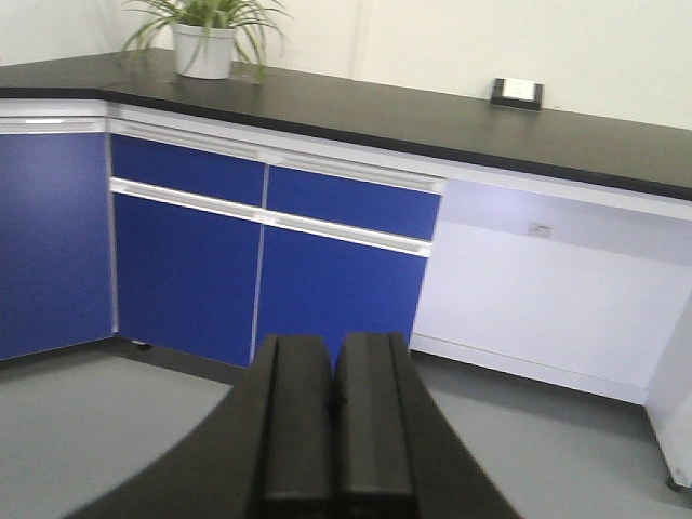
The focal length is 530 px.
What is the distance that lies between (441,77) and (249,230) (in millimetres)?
850

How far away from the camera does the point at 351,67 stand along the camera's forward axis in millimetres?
1749

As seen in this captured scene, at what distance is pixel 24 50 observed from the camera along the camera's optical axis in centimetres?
132.5

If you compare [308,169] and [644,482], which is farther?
[644,482]

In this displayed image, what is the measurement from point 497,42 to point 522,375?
101.4 centimetres

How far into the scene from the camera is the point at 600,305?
1491 millimetres

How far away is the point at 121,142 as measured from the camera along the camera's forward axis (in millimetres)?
1260

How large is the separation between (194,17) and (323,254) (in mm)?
692

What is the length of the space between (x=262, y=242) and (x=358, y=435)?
3.953 feet

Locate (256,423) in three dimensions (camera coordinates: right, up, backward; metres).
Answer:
(-0.011, -0.028, -0.082)

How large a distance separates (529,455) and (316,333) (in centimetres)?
63.8

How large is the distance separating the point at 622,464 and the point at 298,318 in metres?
0.923

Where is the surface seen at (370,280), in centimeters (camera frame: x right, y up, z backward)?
(9.1, -10.0, -124.2)

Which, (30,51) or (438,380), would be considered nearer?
(30,51)

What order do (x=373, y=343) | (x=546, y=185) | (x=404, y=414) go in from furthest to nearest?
(x=546, y=185), (x=373, y=343), (x=404, y=414)

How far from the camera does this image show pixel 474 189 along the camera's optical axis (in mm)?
1452

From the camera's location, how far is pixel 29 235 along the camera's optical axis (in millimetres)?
1245

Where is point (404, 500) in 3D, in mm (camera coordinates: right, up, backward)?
(9, -34, -69)

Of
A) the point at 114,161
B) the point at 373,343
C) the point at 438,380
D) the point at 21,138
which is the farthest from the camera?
the point at 438,380

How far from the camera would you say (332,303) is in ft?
4.232

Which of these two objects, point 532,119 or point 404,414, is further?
point 532,119

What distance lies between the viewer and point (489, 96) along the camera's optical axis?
1690 mm

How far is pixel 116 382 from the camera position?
144.4cm
